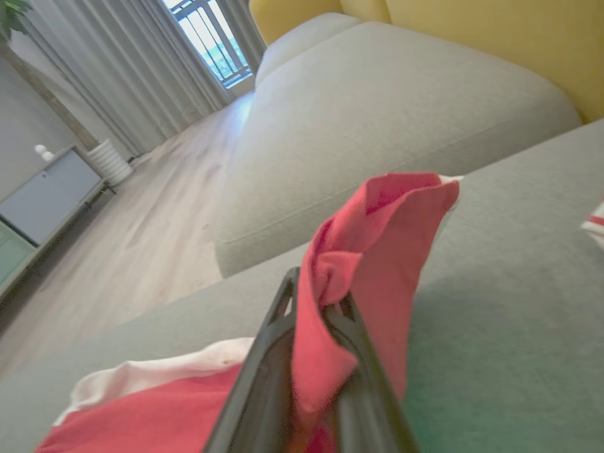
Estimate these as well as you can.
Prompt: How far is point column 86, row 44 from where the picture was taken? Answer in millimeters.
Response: Estimated at 3085 mm.

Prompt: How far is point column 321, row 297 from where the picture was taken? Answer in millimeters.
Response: Estimated at 87 mm.

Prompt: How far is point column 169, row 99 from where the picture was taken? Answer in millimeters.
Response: Estimated at 3411 mm.

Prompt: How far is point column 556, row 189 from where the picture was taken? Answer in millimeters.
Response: Estimated at 217 mm.

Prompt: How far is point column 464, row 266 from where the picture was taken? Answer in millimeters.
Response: Estimated at 197 mm.

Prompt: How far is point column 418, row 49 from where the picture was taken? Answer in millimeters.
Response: Estimated at 646 mm.

